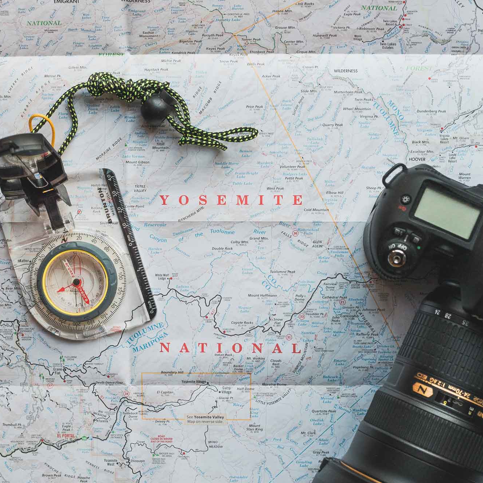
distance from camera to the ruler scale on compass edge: 60.4 centimeters
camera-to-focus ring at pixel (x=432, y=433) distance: 51.8 centimeters
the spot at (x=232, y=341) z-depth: 60.3 centimeters
